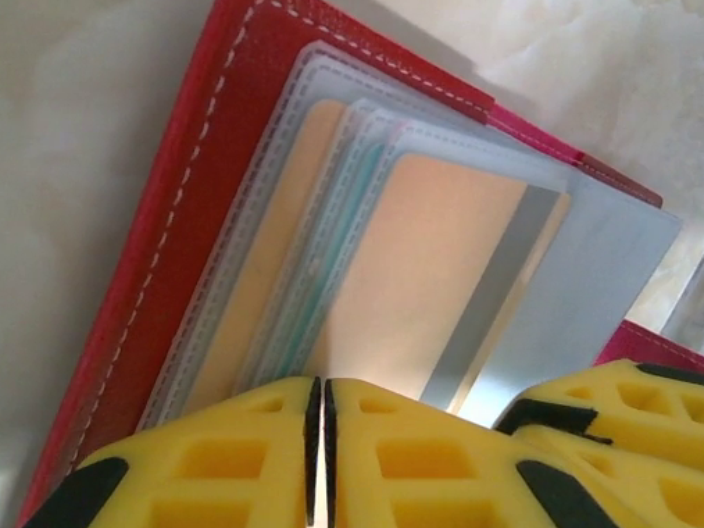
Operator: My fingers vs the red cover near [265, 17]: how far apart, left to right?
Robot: left: 0.7 cm
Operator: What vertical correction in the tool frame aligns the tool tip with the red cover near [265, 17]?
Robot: up: 6.3 cm
